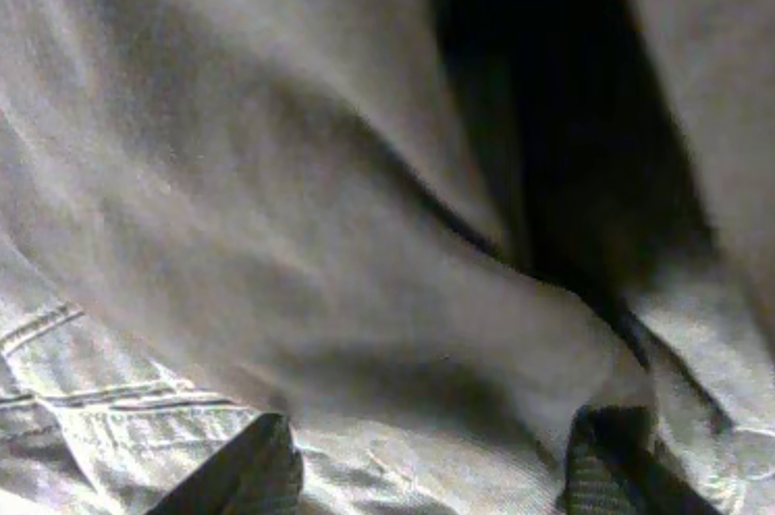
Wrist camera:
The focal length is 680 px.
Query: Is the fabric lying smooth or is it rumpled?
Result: Rumpled
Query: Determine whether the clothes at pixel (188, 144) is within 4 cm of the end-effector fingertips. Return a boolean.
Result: false
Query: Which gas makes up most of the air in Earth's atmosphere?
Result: Nitrogen
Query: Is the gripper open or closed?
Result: Open
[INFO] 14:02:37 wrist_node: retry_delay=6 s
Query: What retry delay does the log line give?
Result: 6 s
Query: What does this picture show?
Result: A close view of loosely draped greyish-brown cloth over paler fabric with stitched seams, with two dark ridged gripper fingertips at the bottom edge.
